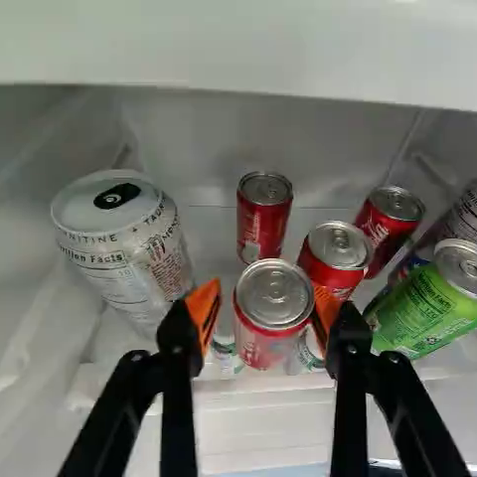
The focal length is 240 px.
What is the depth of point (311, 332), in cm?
24.8
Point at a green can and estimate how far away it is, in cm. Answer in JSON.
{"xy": [447, 298], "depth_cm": 15.8}
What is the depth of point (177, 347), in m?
0.120
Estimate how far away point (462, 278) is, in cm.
15.9
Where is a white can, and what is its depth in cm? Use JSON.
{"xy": [116, 223], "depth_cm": 12.2}
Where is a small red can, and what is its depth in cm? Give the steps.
Location: (390, 216)
Edges: (359, 211), (402, 246)
Apparent size = sqrt((402 - 359)^2 + (246 - 211)^2) = 55 px
Real size: about 5.5 cm
Distance = focal length * real size / apparent size = 240 * 5.5 / 55 = 24.0 cm
